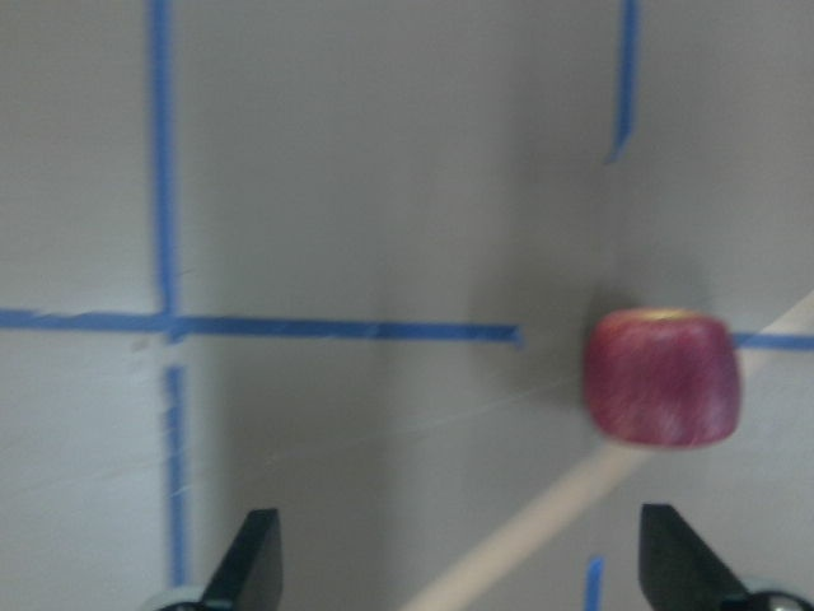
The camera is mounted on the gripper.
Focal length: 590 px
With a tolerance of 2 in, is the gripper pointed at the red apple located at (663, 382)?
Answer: Nope.
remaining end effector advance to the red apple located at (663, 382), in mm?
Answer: 127
